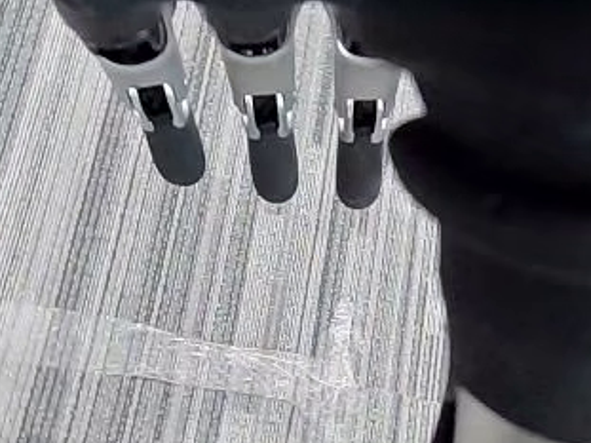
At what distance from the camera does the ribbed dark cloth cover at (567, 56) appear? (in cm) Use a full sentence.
The ribbed dark cloth cover at (567, 56) has a depth from the camera of 4.5 centimetres.
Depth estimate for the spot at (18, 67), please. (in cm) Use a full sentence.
In this image, the depth of the spot at (18, 67) is roughly 62.7 centimetres.
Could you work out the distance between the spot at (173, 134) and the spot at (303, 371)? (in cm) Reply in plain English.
Straight-line distance, the spot at (173, 134) to the spot at (303, 371): 44.0 centimetres.
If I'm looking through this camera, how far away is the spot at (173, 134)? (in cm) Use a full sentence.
The distance between the lens and the spot at (173, 134) is 18.7 centimetres.
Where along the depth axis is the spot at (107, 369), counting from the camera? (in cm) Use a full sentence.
The z-distance from the camera to the spot at (107, 369) is 54.5 centimetres.
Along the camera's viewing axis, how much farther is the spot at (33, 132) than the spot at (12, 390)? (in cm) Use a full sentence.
The depth gap between the spot at (12, 390) and the farther spot at (33, 132) is 8.4 centimetres.
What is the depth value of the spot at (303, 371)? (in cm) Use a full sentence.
In camera coordinates, the spot at (303, 371) has a depth of 58.5 centimetres.
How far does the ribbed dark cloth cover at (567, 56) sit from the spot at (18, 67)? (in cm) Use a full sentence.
Measured in 3D, the distance from the spot at (18, 67) to the ribbed dark cloth cover at (567, 56) is 66.6 centimetres.
